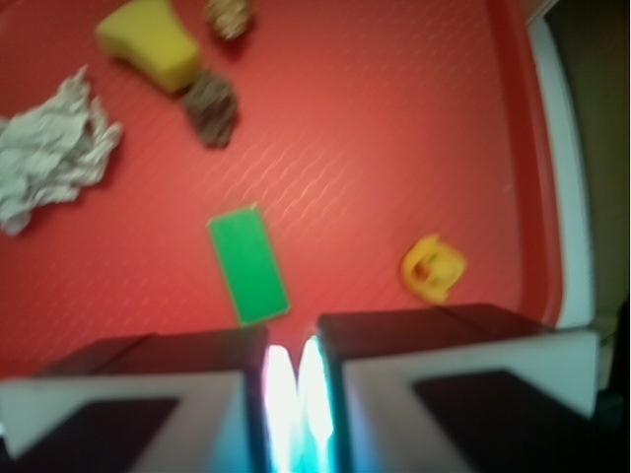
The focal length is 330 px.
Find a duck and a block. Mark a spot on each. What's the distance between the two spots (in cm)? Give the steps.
Duck: at (433, 269), depth: about 18.7 cm
Block: at (248, 265), depth: about 18.1 cm
Difference in the image plane: about 10.6 cm
Depth difference = 18.7 - 18.1 = 0.6 cm
Distance = sqrt(difference in the image plane^2 + depth difference^2) = sqrt(10.6^2 + 0.6^2) = 10.6 cm
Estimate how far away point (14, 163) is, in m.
0.166
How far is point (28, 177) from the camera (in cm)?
17.1
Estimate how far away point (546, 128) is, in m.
0.191
